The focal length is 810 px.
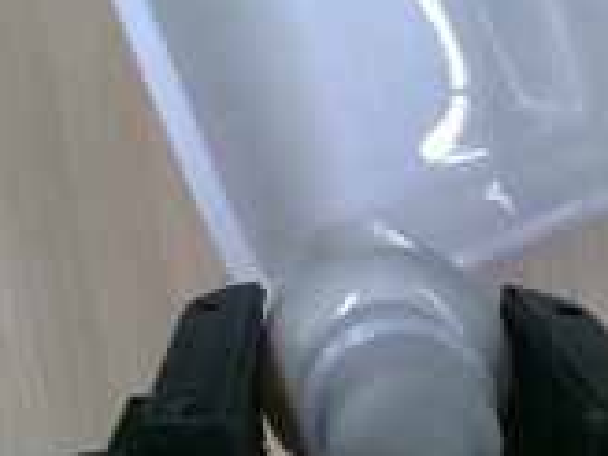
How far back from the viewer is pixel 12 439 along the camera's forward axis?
303mm

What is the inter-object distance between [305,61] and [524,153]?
0.317ft

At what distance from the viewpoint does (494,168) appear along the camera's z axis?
0.330m

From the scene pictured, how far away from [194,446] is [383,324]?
0.024 meters

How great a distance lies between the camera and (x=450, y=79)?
326 mm

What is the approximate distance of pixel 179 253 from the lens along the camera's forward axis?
313 millimetres

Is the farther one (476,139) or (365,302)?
(476,139)

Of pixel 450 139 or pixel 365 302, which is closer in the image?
pixel 365 302

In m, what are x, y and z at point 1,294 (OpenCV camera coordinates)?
(-0.114, 0.025, 0.301)

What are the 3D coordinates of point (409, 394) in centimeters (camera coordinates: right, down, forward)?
(1.0, 1.6, 7.6)

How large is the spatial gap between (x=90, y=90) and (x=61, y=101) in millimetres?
12

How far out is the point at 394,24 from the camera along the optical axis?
32.1 centimetres

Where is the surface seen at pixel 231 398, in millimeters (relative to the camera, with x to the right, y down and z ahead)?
(-7, 17, 79)

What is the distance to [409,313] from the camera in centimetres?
8.7

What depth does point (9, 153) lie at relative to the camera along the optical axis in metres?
0.301

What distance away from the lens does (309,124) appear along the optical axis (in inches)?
12.48

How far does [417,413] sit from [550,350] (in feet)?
0.069

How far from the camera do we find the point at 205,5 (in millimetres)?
309

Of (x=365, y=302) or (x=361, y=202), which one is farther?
(x=361, y=202)

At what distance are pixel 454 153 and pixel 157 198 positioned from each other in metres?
0.119

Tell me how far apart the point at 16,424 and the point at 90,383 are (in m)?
0.032
